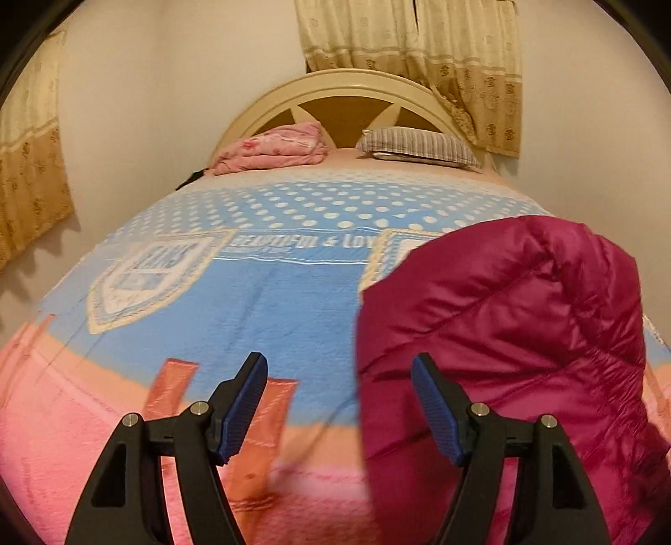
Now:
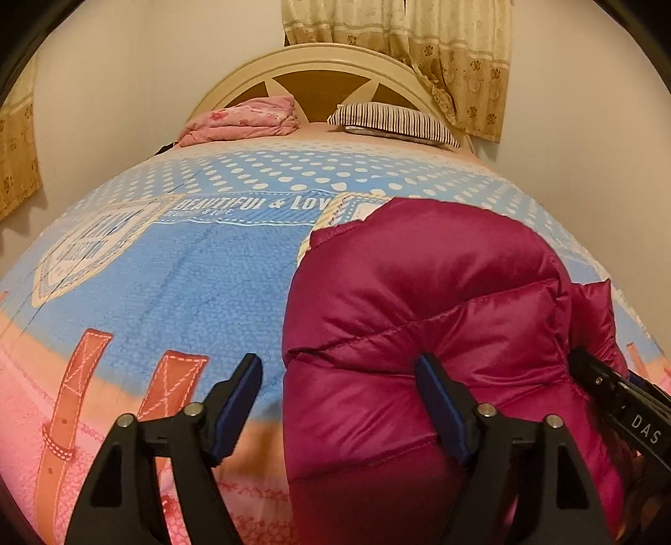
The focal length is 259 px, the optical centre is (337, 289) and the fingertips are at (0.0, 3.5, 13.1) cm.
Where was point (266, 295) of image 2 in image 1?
[339, 328]
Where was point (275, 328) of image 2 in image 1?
[351, 354]
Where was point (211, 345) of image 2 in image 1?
[298, 370]
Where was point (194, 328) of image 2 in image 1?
[280, 357]
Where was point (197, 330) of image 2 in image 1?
[283, 359]
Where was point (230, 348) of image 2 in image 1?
[317, 372]
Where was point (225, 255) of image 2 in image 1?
[294, 292]
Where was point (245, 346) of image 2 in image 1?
[328, 370]
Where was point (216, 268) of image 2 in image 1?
[289, 304]
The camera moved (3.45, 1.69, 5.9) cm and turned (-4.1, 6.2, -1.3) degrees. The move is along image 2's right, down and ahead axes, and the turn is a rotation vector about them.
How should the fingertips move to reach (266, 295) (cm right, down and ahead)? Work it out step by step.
Same point in image 1: (339, 328)
Lens distortion: small
With the camera's turn undone = (339, 328) rotated by (4.1, -6.2, 1.3) degrees = (310, 309)
Shift in x = 310 − 266 = 44 px
Pixels from centre = 310 − 337 = -27 px
Depth = (focal length × move right − pixels from centre × move ahead) ÷ shift = (259 × 3.45 − (-27) × 5.9) ÷ 44 = (893.55 − (-159.3)) ÷ 44 = 1052.85 ÷ 44 = 23.9 cm
Right of the camera ≈ -6.7 cm
Down from the camera ≈ 0.6 cm
From the fingertips = (right, down, depth) − fingertips = (-6.7, 0.6, 23.9) − (0.0, 3.5, 13.1) = (-6.7, -2.9, 10.8) cm
Would the fingertips close on that exact spot? no
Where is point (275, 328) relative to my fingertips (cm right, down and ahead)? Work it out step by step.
Same point in image 1: (351, 354)
Lens distortion: small
With the camera's turn undone = (351, 354) rotated by (4.1, -6.2, 1.3) degrees = (322, 335)
Shift in x = 322 − 275 = 47 px
Pixels from centre = 322 − 337 = -15 px
Depth = (focal length × move right − pixels from centre × move ahead) ÷ shift = (259 × 3.45 − (-15) × 5.9) ÷ 47 = (893.55 − (-88.5)) ÷ 47 = 982.05 ÷ 47 = 20.9 cm
Right of the camera = (x − centre x) × depth ÷ focal length = (275 − 337) × 20.9 ÷ 259 = -5.0 cm
Down from the camera = (y − centre y) × depth ÷ focal length = (328 − 289) × 20.9 ÷ 259 = 3.1 cm
From the fingertips = (right, down, depth) − fingertips = (-5.0, 3.1, 20.9) − (0.0, 3.5, 13.1) = (-5.0, -0.4, 7.8) cm
Would the fingertips close on that exact spot? no
